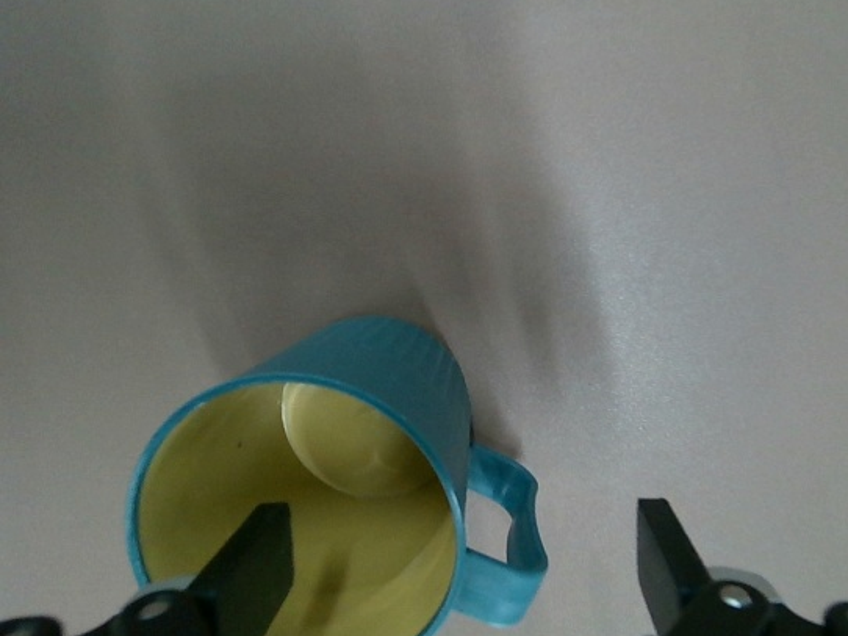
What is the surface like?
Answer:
It is a plain, smooth, light grey surface.
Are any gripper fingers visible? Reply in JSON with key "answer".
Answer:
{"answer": "yes"}
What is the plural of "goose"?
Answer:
The plural of "goose" is "geese".
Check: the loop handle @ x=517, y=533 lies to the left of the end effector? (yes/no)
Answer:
no
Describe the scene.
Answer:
A mug with a blue outside and a yellow inside is near the bottom of the view, with its open end facing the camera. Two black gripper fingers reach in from the bottom edge, one of them in front of the mug's opening. The rest of the view is a plain, pale surface with soft shadows.
